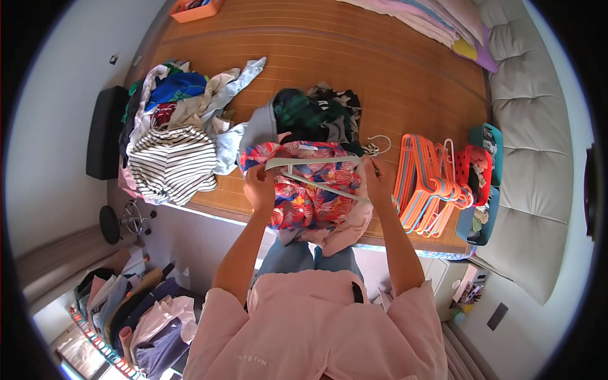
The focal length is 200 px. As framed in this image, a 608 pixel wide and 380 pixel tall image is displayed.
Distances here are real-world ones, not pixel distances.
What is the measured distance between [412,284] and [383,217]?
0.163 meters

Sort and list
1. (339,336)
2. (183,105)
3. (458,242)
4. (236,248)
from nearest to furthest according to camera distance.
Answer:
1. (339,336)
2. (236,248)
3. (183,105)
4. (458,242)

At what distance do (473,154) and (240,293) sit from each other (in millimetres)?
870

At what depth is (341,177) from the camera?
60.7cm

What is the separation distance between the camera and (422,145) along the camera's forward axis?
656 mm

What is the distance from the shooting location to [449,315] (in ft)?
2.789

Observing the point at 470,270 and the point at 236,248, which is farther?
the point at 470,270

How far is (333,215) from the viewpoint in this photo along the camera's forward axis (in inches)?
25.50

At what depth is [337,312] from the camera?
11.31 inches

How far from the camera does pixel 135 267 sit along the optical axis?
998 mm

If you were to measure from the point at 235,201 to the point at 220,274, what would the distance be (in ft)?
1.532

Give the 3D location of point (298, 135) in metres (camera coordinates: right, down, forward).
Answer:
(-0.013, -0.163, 0.546)

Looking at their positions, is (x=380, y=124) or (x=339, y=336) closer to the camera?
(x=339, y=336)

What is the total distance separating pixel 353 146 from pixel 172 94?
75.0cm

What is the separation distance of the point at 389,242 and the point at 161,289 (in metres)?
1.213

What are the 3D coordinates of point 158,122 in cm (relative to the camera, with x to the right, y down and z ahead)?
(-57.0, -27.5, 57.6)

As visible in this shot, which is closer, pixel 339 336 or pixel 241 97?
pixel 339 336

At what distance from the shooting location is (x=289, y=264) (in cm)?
57.0

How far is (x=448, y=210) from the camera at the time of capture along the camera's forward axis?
631 millimetres

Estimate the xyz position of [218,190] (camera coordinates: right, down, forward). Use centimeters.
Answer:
(-35.0, -0.4, 75.5)

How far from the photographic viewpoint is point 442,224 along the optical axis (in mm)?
669

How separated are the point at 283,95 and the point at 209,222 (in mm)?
1115

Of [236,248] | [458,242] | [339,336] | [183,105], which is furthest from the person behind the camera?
[458,242]
